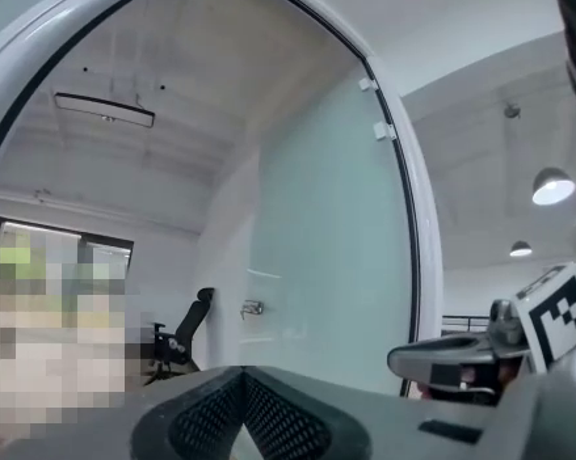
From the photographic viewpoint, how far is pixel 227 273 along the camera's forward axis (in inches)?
72.28

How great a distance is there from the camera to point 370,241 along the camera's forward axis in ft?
2.371

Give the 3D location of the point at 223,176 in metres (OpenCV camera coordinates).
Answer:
(-0.893, -0.799, 2.754)

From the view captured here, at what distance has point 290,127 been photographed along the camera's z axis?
4.335 feet

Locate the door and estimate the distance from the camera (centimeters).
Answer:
(329, 260), 82.4 centimeters

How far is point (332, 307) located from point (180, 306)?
2.861 m

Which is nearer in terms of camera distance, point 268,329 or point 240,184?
point 268,329

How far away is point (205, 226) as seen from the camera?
290.4cm

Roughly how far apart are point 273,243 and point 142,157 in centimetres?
317.5

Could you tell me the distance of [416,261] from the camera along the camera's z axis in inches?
23.23

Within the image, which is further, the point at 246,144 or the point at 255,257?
the point at 246,144

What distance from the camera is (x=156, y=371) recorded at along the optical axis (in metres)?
1.377

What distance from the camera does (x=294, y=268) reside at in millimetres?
962

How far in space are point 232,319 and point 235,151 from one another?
7.161ft

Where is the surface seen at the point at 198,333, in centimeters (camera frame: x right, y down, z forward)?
(-111.9, 133.6, 213.9)

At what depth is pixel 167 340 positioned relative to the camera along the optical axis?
1.437 m

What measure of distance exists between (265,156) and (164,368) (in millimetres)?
2215
